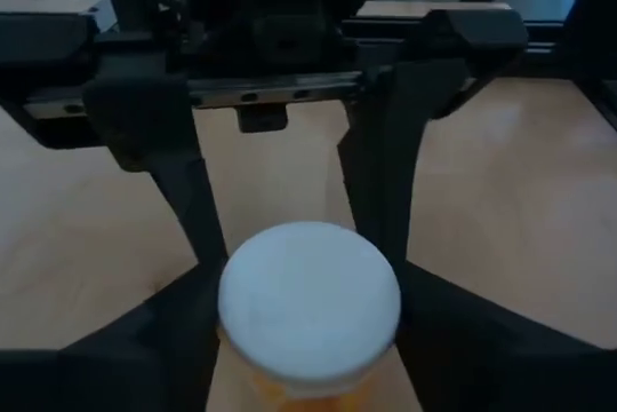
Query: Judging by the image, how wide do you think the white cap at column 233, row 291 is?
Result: Around 4.3 centimeters
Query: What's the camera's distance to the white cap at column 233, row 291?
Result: Around 9.1 centimeters
